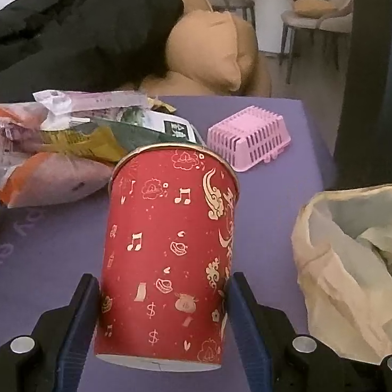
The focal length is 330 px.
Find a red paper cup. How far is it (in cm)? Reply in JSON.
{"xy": [170, 255], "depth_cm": 11.3}
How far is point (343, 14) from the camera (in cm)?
155.8
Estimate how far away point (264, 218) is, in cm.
25.5
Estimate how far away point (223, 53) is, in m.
0.519
